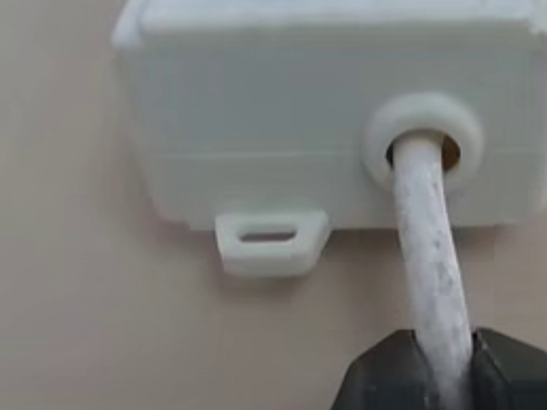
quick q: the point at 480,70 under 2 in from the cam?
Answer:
No
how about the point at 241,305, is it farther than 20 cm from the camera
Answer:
No
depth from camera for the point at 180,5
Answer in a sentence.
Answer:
In camera coordinates, the point at 180,5 has a depth of 11.7 cm.
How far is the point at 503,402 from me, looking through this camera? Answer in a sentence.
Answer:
The point at 503,402 sits 7.1 cm from the camera.
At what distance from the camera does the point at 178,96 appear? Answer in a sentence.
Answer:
Relative to the camera, the point at 178,96 sits at a depth of 11.7 cm.
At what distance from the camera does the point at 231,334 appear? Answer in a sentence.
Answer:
The camera sees the point at 231,334 at a depth of 13.5 cm.
